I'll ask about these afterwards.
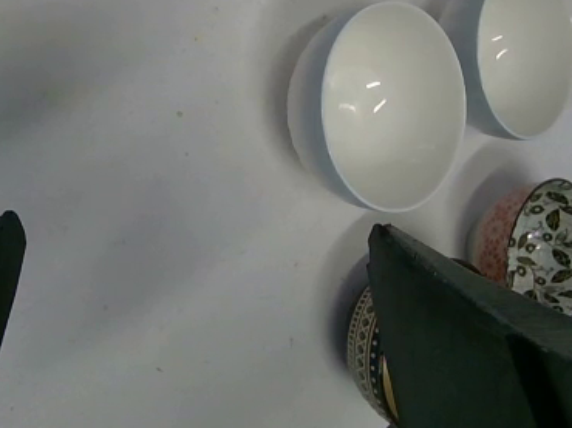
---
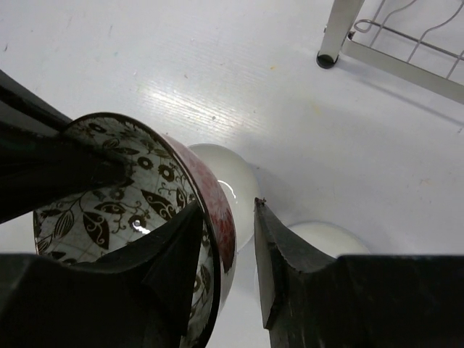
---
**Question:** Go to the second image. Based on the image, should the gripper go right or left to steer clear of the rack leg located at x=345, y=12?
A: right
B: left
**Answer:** B

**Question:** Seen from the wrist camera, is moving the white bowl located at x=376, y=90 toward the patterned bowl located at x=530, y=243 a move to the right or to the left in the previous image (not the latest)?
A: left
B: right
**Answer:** B

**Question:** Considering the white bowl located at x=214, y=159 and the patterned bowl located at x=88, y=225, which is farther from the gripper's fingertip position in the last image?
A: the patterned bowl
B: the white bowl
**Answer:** B

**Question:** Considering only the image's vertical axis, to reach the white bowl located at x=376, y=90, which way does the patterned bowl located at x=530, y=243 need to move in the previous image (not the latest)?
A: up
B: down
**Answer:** A

